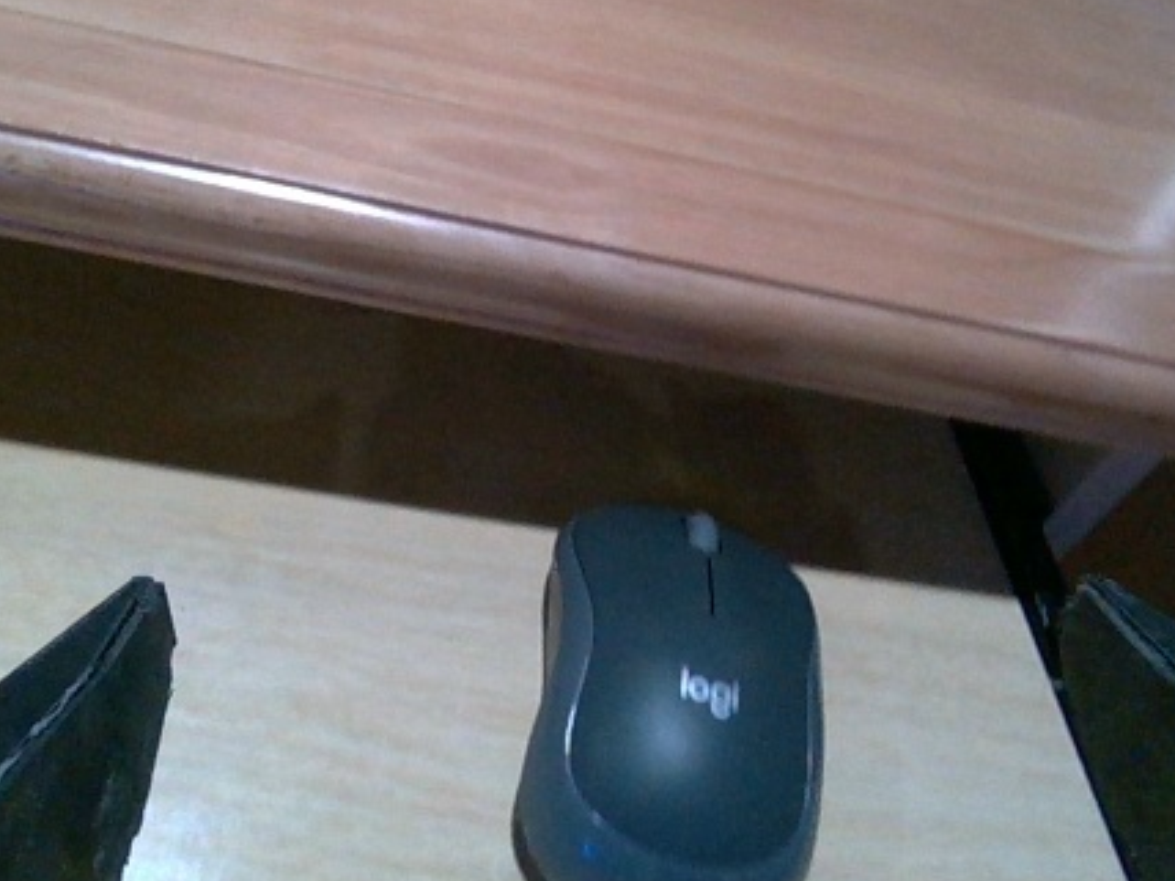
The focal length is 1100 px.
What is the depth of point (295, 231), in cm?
20.6
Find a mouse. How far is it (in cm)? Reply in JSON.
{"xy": [676, 731], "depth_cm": 19.0}
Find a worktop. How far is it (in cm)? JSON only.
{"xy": [792, 4], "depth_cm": 34.4}
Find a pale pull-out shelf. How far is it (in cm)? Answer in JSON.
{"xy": [270, 610], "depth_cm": 23.2}
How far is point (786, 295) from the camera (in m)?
0.22
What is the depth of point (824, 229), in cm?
24.2
